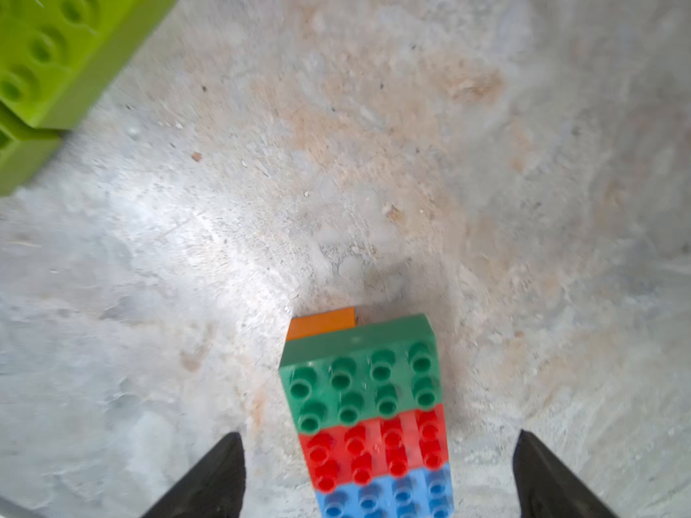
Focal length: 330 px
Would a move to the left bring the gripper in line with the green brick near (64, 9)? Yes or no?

yes

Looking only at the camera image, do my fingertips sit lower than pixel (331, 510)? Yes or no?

no

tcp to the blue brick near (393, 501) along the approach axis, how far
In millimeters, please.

29 mm

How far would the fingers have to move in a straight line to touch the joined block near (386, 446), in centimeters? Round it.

6 cm

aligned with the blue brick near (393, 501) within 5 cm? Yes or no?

no

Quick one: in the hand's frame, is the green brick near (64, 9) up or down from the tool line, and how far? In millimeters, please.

107 mm up

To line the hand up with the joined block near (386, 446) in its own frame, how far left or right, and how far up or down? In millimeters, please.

4 mm to the right; 45 mm down

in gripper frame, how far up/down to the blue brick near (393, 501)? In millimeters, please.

79 mm down

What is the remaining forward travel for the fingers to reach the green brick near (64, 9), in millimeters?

70 mm

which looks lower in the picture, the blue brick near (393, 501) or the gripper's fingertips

the blue brick near (393, 501)

